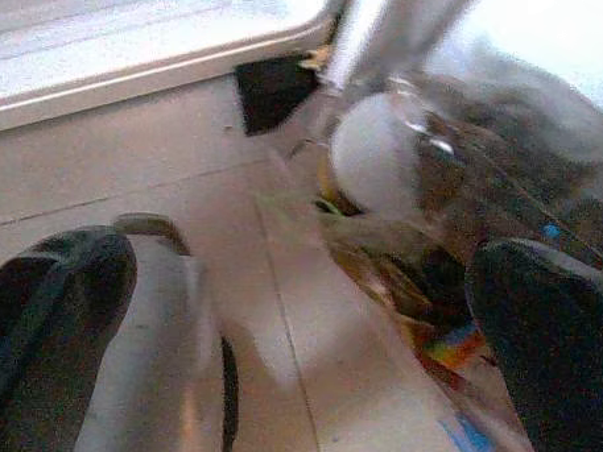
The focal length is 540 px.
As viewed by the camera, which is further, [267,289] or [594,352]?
[267,289]

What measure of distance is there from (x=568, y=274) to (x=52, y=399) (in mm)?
74

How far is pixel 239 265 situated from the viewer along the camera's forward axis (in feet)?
1.72

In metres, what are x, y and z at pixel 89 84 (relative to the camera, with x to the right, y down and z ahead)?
(-0.184, -0.122, 0.445)

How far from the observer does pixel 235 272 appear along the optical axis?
525mm

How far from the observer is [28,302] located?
0.07 meters

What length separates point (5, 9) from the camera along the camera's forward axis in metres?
0.43

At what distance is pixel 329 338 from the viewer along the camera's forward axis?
522 millimetres

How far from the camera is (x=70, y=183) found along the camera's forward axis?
0.52 metres

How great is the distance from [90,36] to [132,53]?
0.04 meters

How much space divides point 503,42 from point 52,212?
44.4 cm

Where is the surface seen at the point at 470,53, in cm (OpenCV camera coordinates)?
(8.8, -9.0, 27.9)

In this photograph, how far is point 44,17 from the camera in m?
0.43

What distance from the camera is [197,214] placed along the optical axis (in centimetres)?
52.6

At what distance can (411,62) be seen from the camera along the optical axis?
0.32 meters

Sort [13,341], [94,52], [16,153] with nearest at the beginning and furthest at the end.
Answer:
[13,341] → [94,52] → [16,153]

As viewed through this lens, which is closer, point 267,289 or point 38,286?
point 38,286

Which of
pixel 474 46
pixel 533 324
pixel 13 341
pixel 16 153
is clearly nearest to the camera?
pixel 13 341

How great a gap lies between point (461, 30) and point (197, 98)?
0.32 m

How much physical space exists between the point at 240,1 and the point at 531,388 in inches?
16.58

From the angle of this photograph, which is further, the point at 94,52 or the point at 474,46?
the point at 94,52

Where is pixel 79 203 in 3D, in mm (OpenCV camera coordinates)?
(-223, -22, 522)
